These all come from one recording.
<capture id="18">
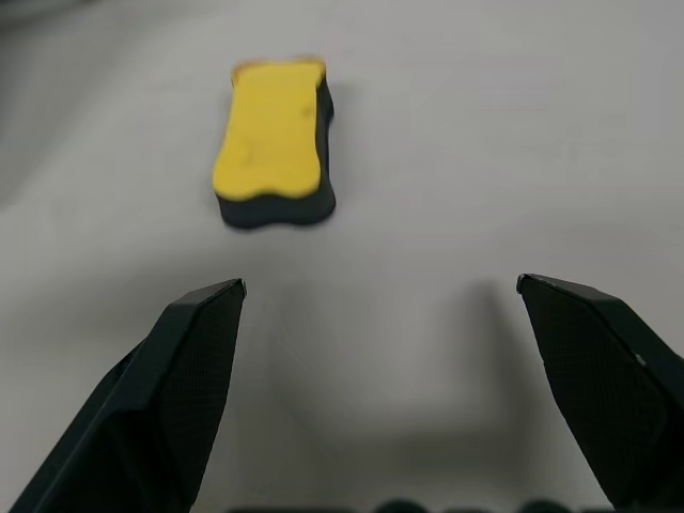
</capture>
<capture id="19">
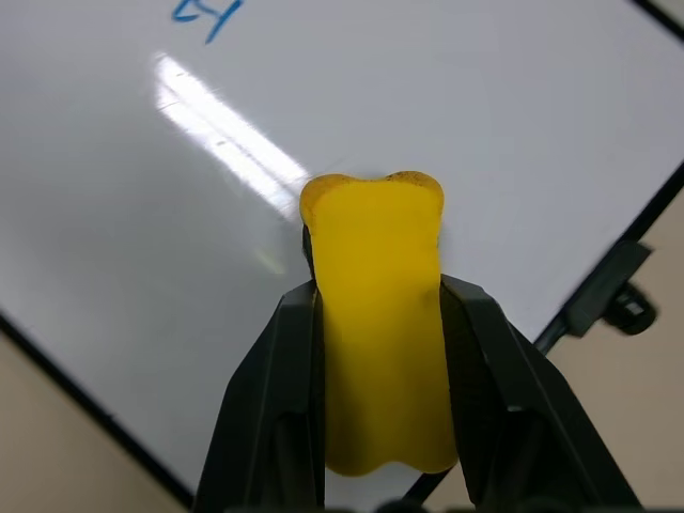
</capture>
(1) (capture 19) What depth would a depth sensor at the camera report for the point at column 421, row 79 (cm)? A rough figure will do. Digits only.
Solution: 13
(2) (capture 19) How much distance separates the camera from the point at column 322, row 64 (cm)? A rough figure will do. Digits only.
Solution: 13
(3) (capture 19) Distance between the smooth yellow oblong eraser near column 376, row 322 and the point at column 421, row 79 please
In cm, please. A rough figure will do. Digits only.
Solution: 8
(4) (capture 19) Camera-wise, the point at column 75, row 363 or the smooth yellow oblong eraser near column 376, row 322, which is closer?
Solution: smooth yellow oblong eraser near column 376, row 322
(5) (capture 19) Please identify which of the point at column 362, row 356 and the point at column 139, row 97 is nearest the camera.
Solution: point at column 362, row 356
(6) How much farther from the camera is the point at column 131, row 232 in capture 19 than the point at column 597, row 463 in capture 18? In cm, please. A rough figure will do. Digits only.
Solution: 5
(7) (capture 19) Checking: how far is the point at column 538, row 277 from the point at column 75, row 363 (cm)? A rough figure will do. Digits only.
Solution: 13
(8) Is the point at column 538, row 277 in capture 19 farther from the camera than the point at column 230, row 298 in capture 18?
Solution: Yes.
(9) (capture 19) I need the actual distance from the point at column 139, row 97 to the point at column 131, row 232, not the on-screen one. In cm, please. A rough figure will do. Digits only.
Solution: 4
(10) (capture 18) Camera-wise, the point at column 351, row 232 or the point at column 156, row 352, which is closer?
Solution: point at column 156, row 352
